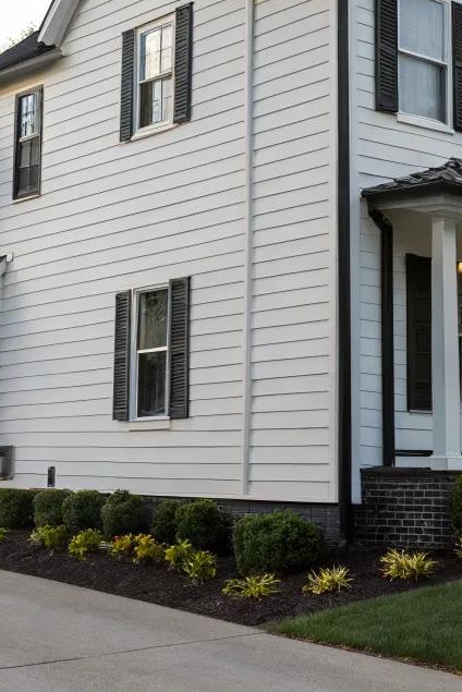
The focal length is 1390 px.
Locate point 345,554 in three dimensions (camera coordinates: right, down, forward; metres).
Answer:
(1.13, 2.03, 13.95)

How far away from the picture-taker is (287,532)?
13593 millimetres

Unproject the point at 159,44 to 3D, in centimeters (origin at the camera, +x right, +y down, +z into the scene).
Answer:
(-91, -381, 1737)

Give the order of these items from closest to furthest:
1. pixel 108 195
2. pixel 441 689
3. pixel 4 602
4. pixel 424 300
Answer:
pixel 441 689
pixel 4 602
pixel 424 300
pixel 108 195

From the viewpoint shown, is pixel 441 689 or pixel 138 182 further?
pixel 138 182

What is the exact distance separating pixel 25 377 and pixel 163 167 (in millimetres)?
4232

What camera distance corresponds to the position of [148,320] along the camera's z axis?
17.2 meters

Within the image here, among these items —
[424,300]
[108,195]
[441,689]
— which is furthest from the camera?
[108,195]

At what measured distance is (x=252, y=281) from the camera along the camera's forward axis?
15352 millimetres

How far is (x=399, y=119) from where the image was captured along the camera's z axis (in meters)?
15.0

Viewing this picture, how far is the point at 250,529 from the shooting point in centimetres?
1391

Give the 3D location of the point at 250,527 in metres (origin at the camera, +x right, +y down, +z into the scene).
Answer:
(0.19, 1.77, 13.90)

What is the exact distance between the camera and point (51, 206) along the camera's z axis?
63.9 ft

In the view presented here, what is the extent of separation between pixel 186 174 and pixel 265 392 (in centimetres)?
307

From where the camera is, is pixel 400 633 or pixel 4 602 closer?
pixel 400 633

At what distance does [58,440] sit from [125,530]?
9.28ft

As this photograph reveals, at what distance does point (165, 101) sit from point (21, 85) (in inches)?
159

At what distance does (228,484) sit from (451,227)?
3.76 metres

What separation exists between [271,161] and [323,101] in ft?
3.28

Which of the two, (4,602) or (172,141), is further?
(172,141)

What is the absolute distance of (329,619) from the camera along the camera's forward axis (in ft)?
37.3

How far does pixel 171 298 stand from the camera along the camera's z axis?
1652 centimetres

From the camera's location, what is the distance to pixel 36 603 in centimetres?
1296
